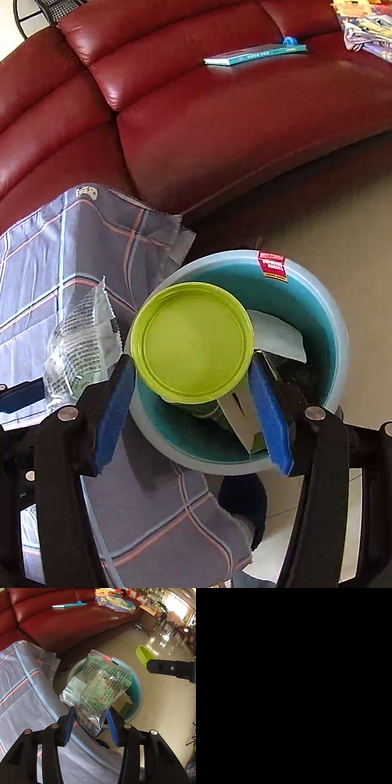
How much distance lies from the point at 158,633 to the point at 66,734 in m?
2.705

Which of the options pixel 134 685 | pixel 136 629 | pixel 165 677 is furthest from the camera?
pixel 136 629

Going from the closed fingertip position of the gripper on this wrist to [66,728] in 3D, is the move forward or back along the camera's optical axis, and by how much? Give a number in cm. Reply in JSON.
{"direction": "back", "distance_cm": 5.6}

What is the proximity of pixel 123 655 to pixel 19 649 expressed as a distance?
975mm

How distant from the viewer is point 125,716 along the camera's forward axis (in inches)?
10.52

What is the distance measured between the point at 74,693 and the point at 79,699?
1.2 cm

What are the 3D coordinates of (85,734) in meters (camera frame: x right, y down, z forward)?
(-0.021, 0.087, 0.151)

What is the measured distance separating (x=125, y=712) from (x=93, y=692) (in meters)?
0.216

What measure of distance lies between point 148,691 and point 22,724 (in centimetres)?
94.2

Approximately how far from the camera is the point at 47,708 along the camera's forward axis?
0.152 m

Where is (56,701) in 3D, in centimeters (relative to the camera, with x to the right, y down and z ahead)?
(-8.0, 3.0, 16.4)

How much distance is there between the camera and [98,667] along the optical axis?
4.55 inches

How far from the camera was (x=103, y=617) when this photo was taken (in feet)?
1.898

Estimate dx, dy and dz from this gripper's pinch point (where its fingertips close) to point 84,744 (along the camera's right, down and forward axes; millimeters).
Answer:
(-11, 66, 6)

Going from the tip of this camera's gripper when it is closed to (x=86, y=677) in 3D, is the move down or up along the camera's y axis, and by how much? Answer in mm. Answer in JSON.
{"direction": "up", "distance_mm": 46}

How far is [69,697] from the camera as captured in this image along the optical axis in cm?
11.6

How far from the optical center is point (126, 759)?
0.143 ft

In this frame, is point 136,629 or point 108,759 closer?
point 108,759

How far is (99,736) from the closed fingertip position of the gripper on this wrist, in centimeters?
53.6

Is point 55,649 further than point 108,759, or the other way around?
point 55,649

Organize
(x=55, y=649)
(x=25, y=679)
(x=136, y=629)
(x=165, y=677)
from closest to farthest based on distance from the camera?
(x=25, y=679), (x=55, y=649), (x=165, y=677), (x=136, y=629)

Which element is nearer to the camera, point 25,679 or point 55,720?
point 55,720

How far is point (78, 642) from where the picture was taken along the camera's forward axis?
511 millimetres

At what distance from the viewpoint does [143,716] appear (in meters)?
0.696

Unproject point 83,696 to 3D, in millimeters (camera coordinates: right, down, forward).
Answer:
(-17, 12, 106)

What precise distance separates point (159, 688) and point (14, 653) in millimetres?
1164

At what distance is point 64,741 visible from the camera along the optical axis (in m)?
0.062
